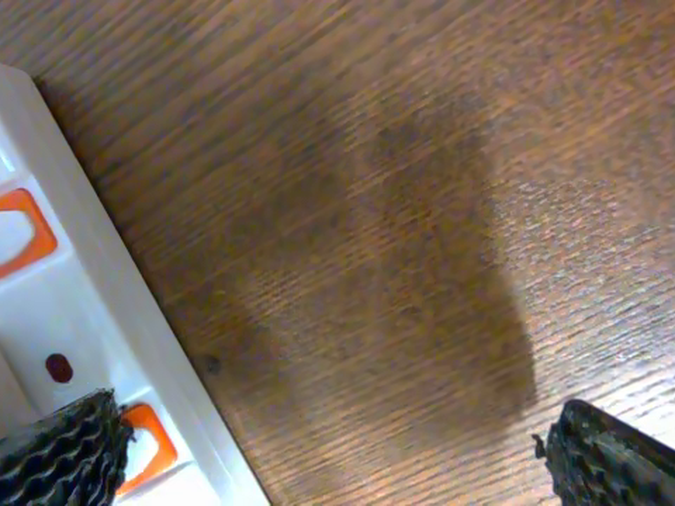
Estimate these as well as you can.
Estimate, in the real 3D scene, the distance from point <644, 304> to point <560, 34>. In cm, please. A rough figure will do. Straight line: 6 centimeters.
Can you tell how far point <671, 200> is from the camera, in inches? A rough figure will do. Around 4 inches.
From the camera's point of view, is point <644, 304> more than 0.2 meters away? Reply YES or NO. NO
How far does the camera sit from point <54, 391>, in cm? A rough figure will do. Approximately 10 centimeters.
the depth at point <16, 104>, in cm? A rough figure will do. I'd estimate 11 centimeters.
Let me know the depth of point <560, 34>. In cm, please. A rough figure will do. Maybe 10 centimeters.
